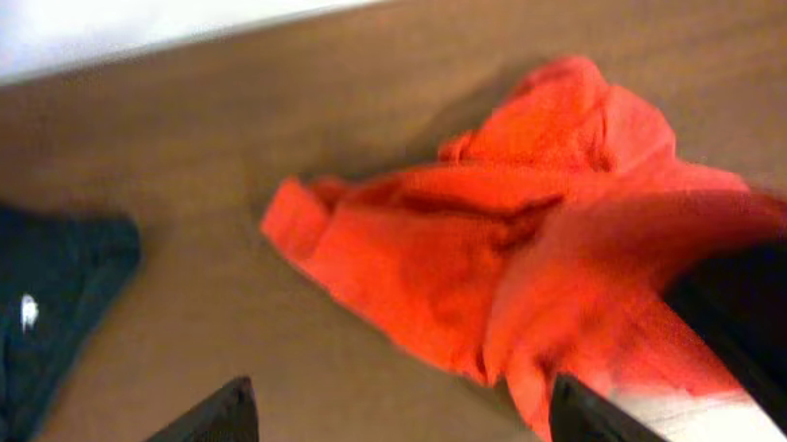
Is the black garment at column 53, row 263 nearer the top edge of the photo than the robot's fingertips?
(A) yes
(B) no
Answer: A
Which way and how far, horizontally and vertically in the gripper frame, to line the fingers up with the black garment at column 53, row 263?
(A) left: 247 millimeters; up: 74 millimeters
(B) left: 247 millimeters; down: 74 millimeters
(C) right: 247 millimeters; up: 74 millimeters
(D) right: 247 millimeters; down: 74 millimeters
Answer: B
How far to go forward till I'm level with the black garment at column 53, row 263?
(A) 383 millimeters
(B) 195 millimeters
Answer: B
